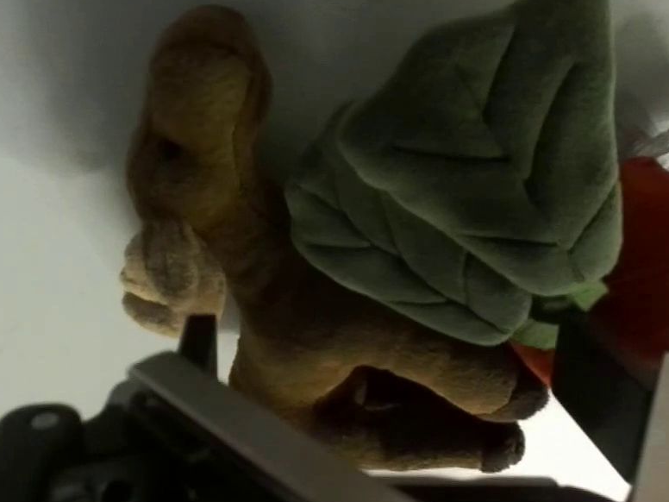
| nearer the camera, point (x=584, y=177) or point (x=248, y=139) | Point (x=584, y=177) |
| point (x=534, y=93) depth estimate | 0.141 m |
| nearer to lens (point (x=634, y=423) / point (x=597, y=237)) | Point (x=634, y=423) |
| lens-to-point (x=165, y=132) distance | 0.189 m |
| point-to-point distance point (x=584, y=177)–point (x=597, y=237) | 0.017 m |
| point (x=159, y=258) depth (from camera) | 0.201 m |
